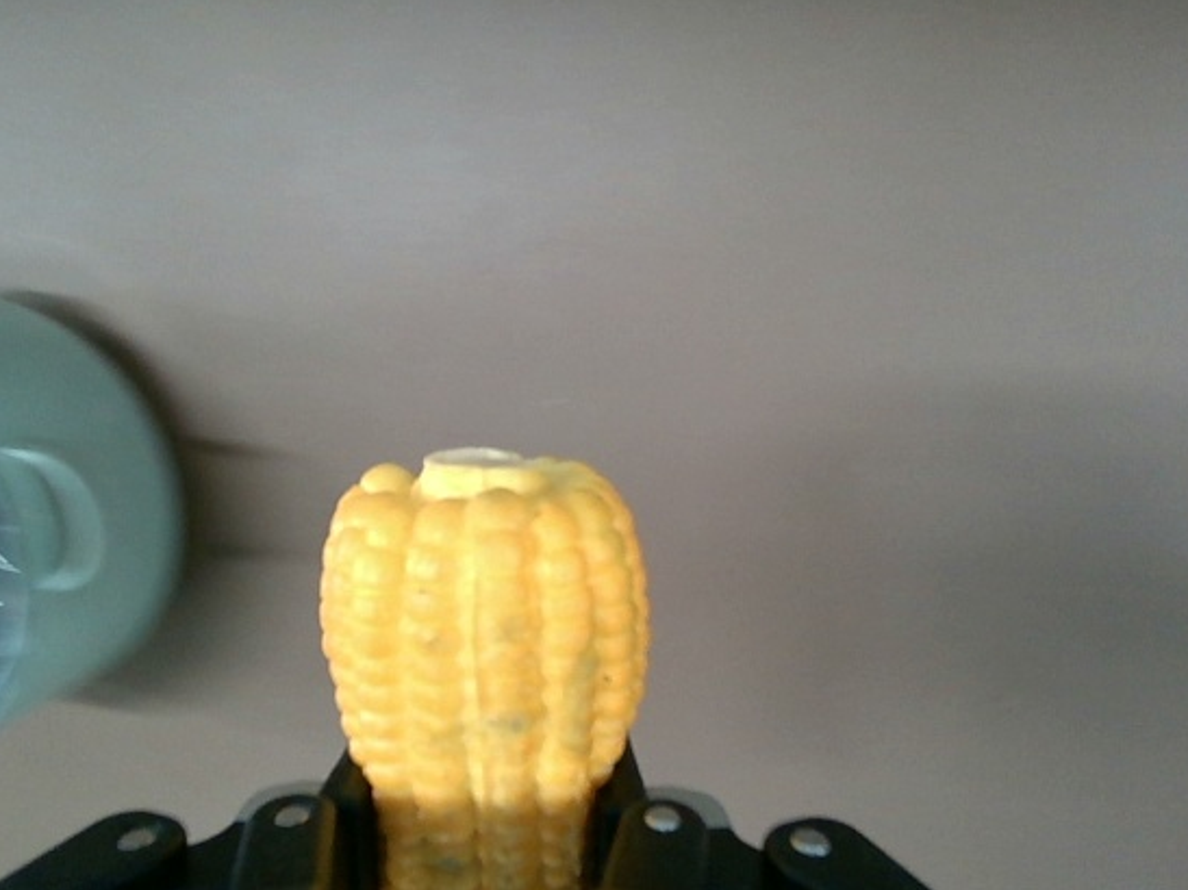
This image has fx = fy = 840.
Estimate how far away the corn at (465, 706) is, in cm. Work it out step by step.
Physical size ≈ 4.3 cm
Opposite edges: (339, 706), (637, 706)
Apparent size = 637 − 339 = 298 px
Depth = focal length × physical size ÷ apparent size = 840 × 4.3 ÷ 298 = 12.1 cm
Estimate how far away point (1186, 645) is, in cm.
40.9
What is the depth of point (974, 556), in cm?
42.3
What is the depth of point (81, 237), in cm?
50.3
